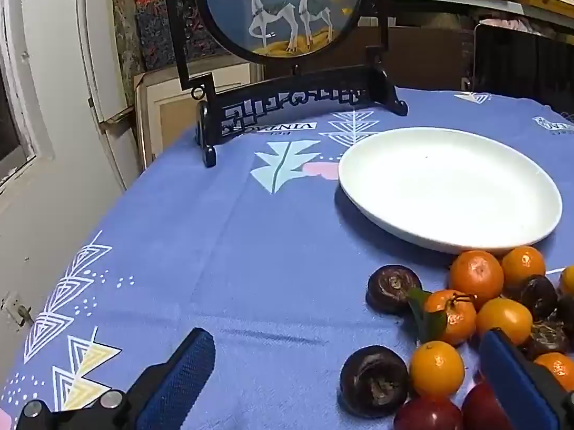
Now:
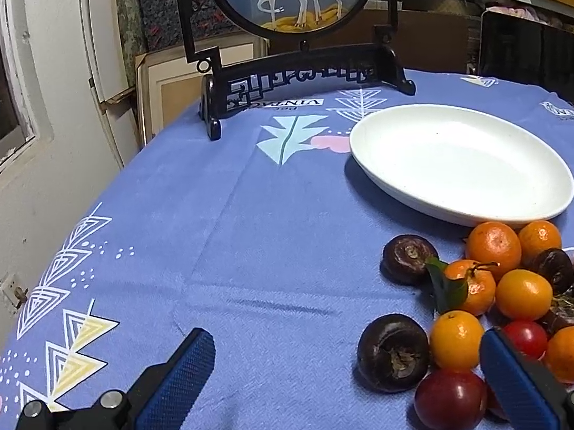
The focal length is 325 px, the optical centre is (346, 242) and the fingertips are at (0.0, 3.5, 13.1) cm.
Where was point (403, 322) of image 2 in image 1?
[382, 353]
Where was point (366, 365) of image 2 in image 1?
[348, 393]
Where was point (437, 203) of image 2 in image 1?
[420, 234]
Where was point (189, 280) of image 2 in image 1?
[186, 310]
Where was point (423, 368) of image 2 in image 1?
[402, 395]
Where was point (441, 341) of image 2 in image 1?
[419, 370]
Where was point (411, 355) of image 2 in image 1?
[390, 384]
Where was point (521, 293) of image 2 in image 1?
[500, 322]
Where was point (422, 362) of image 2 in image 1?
[401, 390]
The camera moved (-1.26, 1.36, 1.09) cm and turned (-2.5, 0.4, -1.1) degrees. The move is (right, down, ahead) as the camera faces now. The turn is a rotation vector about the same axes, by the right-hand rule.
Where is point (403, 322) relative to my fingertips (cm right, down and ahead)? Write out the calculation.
Match in image 1: (382, 353)
Lens distortion: small
With the camera's turn undone = (382, 353) rotated by (2.5, -0.4, 1.1) degrees = (377, 338)
Shift in x = 377 − 403 = -26 px
Pixels from centre = 377 − 346 = 31 px
Depth = (focal length × move right − pixels from centre × move ahead) ÷ shift = (325 × (-1.26) − 31 × 1.09) ÷ (-26) = (-409.5 − 33.79) ÷ (-26) = -443.29 ÷ (-26) = 17.0 cm
Right of the camera ≈ 3.1 cm
Down from the camera ≈ 4.4 cm
Offset = (right, down, depth) − fingertips = (3.1, 4.4, 17.0) − (0.0, 3.5, 13.1) = (3.1, 0.9, 3.9) cm
Between the fingers? no
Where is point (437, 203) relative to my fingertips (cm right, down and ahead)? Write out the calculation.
Match in image 1: (420, 234)
Lens distortion: too large to triangulate
Depth ≈ 24.8 cm
Right of the camera ≈ 7.2 cm
Down from the camera ≈ -3.0 cm
Offset = (right, down, depth) − fingertips = (7.2, -3.0, 24.8) − (0.0, 3.5, 13.1) = (7.2, -6.5, 11.7) cm
Between the fingers? no
